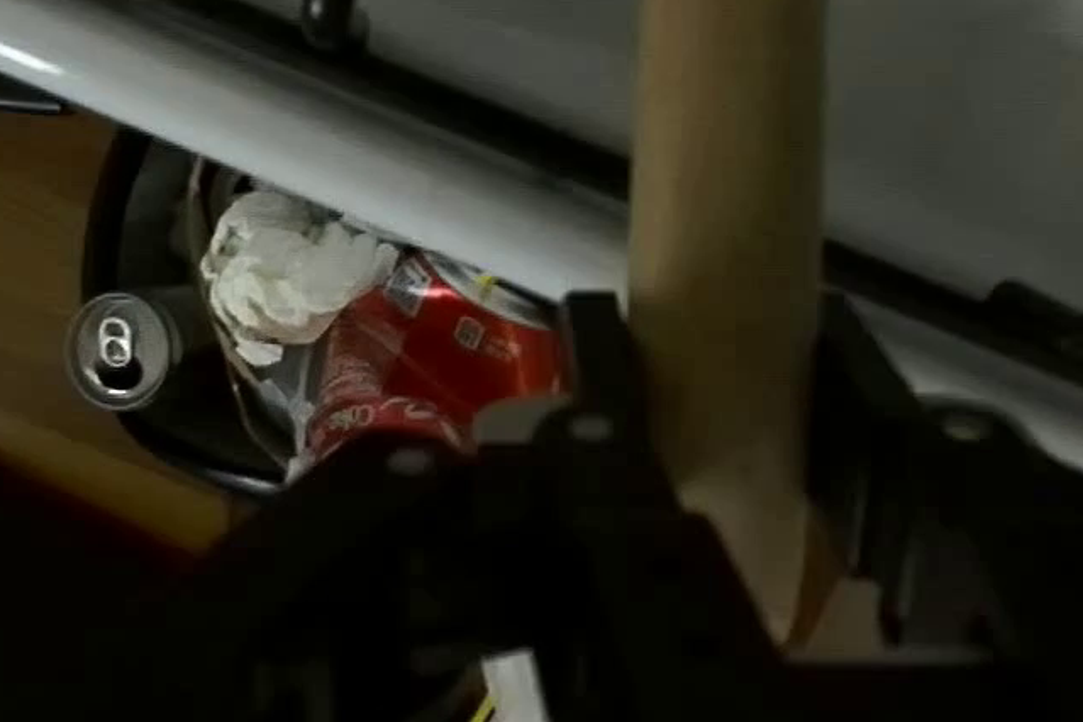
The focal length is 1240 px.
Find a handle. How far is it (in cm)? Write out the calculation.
Location: (729, 51)
Opposite edges: (634, 131), (822, 135)
Size in pixels = √((822 - 634)² + (135 - 131)²) = 188 px
True size ≈ 2.3 cm
Depth = focal length · true size / size in pixels = 1240 · 2.3 / 188 = 15.2 cm
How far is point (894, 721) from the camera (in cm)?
8.9
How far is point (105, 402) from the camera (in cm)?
60.5
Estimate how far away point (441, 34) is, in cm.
20.4
